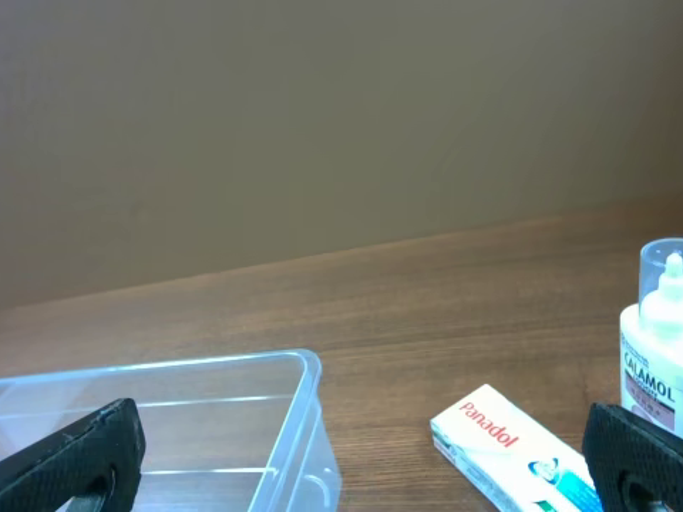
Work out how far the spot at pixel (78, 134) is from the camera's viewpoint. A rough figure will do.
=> 63 centimetres
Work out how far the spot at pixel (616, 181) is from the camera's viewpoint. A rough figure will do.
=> 55 centimetres
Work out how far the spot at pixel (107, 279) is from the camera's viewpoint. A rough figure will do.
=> 74 centimetres
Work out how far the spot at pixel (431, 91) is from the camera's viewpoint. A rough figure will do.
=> 54 centimetres
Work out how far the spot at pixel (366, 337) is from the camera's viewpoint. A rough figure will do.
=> 45 centimetres
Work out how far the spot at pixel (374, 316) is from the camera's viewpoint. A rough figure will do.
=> 48 centimetres
